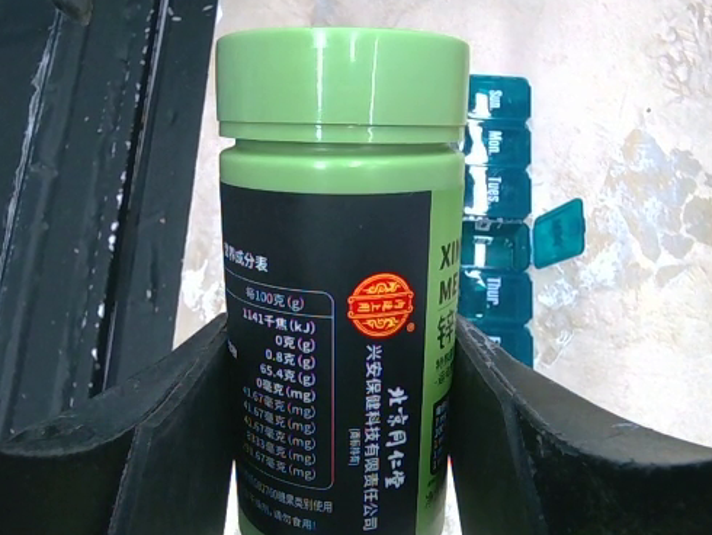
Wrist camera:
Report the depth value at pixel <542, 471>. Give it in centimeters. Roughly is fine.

about 8 cm

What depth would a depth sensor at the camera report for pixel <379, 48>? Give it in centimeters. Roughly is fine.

about 9 cm

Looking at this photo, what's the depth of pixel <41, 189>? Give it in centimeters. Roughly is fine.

about 33 cm

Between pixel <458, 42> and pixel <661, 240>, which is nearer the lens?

pixel <458, 42>

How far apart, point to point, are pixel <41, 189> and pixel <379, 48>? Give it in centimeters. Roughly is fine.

about 31 cm

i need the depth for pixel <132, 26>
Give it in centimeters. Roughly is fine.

about 36 cm

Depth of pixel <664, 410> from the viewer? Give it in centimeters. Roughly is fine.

about 30 cm

